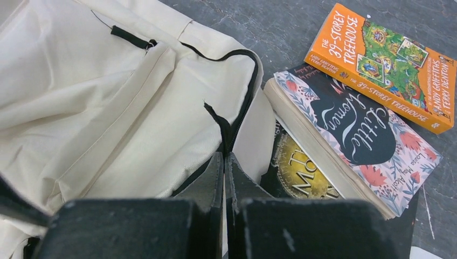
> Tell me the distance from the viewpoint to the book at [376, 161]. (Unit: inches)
The range from the camera to the book at [376, 161] is 10.0 inches.
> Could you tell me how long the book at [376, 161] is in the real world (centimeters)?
The maximum extent of the book at [376, 161] is roughly 19.7 centimeters.
